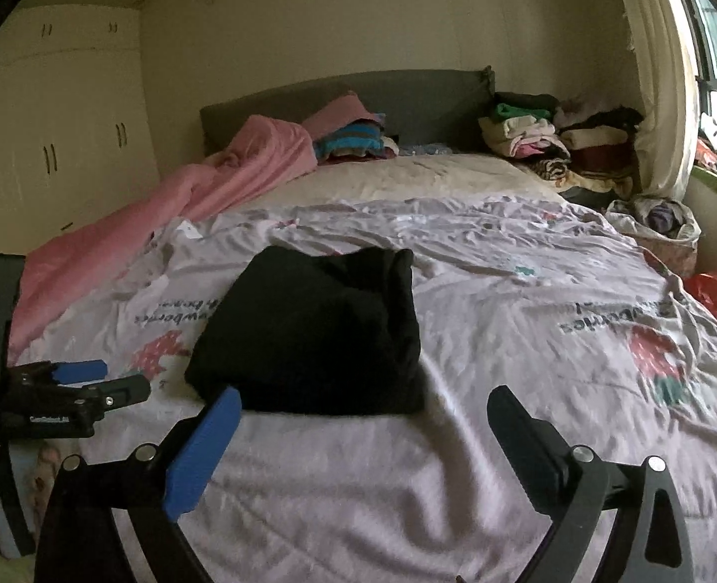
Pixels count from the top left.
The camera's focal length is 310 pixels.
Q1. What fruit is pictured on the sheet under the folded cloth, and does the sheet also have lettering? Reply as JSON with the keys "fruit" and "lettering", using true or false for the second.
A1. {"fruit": "strawberry", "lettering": true}

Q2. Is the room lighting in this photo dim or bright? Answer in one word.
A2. Dim

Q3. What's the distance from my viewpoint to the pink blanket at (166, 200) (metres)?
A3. Looks like 0.78 meters.

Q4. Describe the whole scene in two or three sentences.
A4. A folded black cloth lies on a bed covered with a pale printed sheet, with gripper jaws reaching in from the bottom of the view. A pink blanket is bunched on the left side of the bed, and piles of folded clothes sit near the headboard on the right. Pale cupboards stand on the left and a curtained window is on the right.

